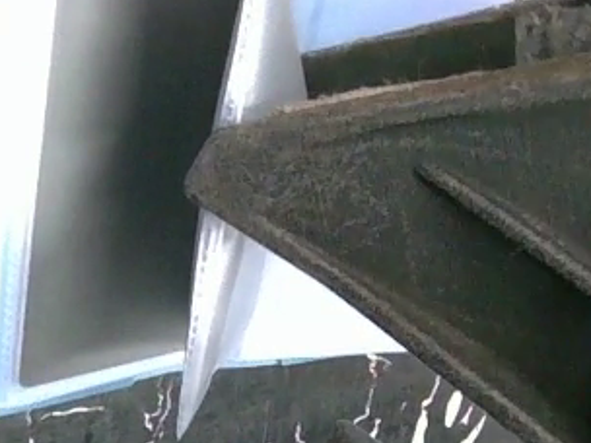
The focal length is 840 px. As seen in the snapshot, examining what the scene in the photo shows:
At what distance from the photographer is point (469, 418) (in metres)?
0.30

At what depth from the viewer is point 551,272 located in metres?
0.13

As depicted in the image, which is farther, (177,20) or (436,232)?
(177,20)

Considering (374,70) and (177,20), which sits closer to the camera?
(177,20)

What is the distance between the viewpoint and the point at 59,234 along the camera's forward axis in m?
0.16

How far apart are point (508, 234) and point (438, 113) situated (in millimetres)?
20

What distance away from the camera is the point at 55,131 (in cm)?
15.1

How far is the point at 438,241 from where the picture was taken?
0.13 m

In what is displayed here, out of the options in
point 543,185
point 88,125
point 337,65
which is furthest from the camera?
point 337,65

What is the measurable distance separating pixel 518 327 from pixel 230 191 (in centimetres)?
4.9

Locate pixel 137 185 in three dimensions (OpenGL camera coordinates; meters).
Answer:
(-0.032, 0.007, -0.169)

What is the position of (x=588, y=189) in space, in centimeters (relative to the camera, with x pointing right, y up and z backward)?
(4.1, 0.4, -12.8)

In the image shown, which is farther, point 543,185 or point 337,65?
point 337,65

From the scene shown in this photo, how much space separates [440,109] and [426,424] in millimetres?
182

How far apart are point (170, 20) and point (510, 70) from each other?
6.5cm

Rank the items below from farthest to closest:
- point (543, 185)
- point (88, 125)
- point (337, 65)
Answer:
point (337, 65)
point (88, 125)
point (543, 185)

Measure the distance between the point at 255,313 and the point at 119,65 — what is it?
0.07 metres

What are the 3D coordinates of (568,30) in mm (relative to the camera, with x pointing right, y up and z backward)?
(52, 37, -179)

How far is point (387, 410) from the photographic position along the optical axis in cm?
26.9

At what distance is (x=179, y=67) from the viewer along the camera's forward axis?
0.17 meters

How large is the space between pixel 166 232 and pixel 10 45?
0.05 m

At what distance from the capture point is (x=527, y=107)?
0.414ft

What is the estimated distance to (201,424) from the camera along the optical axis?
0.22 m
